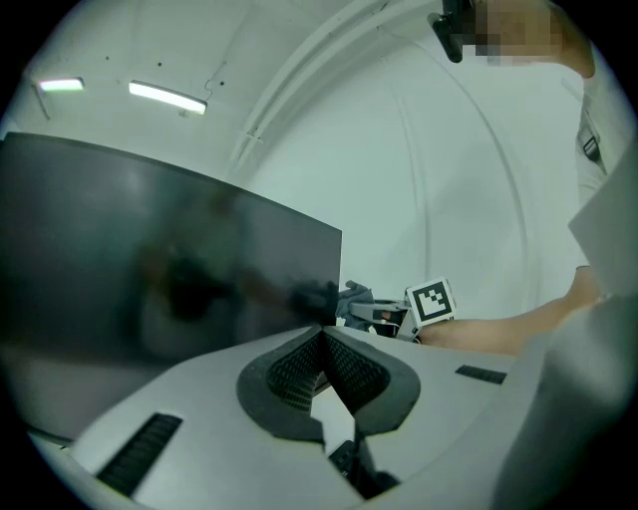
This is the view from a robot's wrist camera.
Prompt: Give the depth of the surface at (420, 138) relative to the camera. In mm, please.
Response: 450

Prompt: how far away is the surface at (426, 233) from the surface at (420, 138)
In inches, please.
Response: 16.0

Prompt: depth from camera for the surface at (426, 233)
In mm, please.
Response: 417

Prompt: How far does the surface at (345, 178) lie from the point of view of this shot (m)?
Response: 0.746

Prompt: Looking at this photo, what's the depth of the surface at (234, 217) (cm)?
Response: 16.8

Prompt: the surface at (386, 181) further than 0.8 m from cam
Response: No

